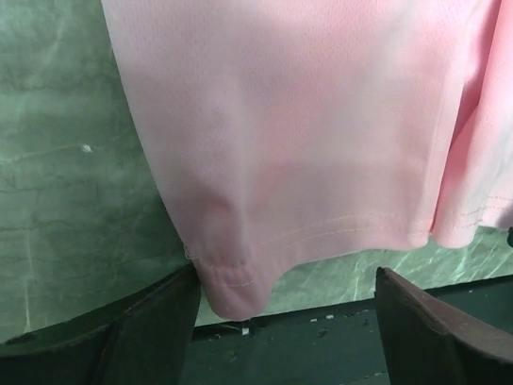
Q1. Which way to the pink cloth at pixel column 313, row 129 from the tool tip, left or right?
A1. right

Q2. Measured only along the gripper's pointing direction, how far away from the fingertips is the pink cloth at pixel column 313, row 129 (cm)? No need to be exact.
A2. around 4 cm

